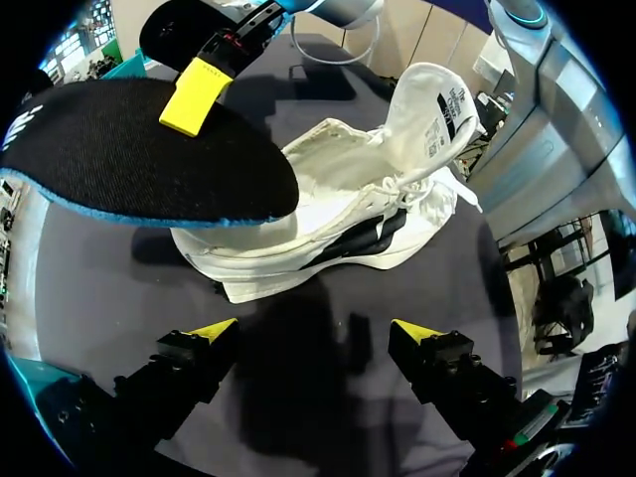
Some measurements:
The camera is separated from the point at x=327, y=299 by 0.196 meters.
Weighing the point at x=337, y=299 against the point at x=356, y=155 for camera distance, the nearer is the point at x=356, y=155.
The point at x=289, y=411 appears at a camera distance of 0.151 meters.
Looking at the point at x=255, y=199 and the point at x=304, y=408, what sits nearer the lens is the point at x=255, y=199.
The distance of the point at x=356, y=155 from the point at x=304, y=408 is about 0.230 meters.
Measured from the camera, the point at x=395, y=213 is 0.151 meters away.
